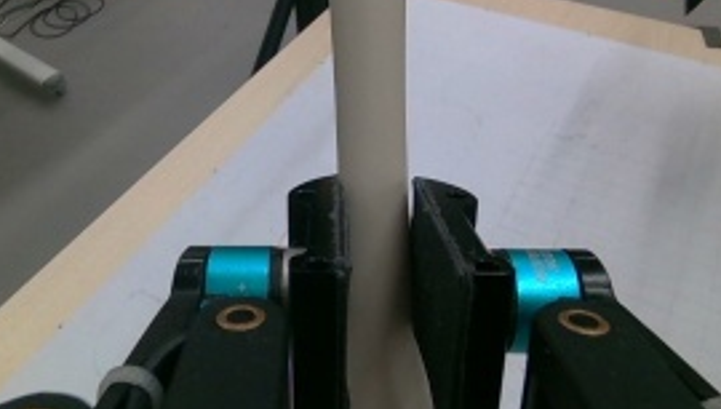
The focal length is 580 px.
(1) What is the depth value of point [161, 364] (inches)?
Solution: Around 2.7 inches
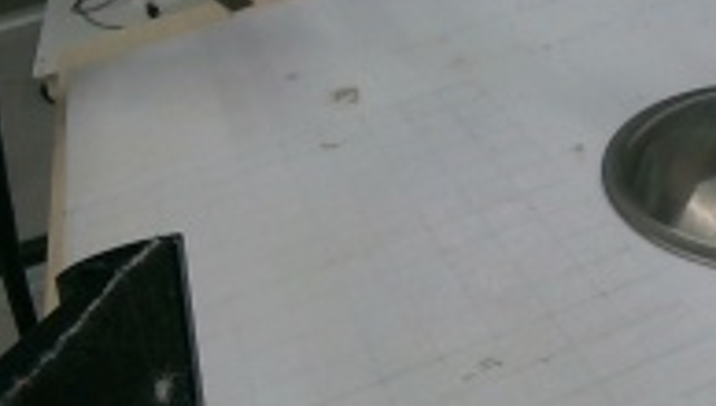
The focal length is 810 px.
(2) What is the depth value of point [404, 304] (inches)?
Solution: Around 13.1 inches
